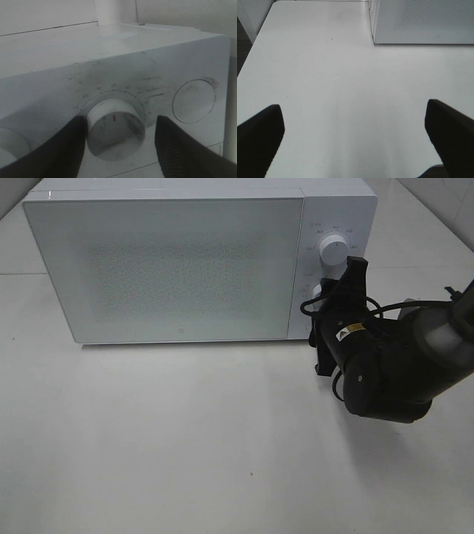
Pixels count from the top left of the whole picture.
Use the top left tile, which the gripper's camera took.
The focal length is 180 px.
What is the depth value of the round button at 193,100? 13.8 cm
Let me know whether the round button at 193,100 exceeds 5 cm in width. no
